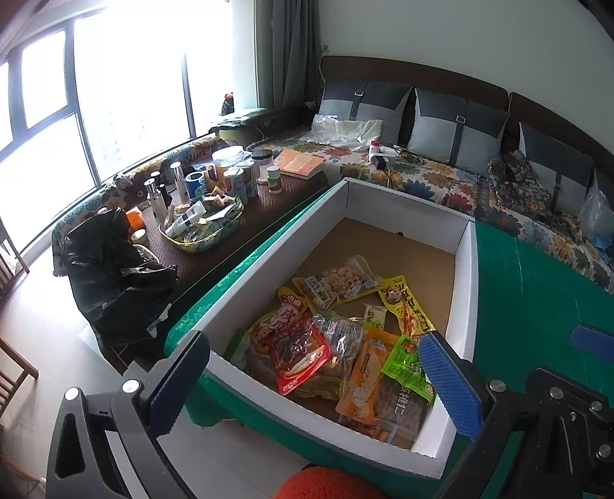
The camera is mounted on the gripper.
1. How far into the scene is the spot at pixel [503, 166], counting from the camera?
93.9 cm
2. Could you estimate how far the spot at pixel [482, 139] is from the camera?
100.2 cm
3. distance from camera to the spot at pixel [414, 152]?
126.6 cm
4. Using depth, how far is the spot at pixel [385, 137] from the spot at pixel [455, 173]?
46.1 cm
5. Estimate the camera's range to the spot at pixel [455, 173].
108.6 cm
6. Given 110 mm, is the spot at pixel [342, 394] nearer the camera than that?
No
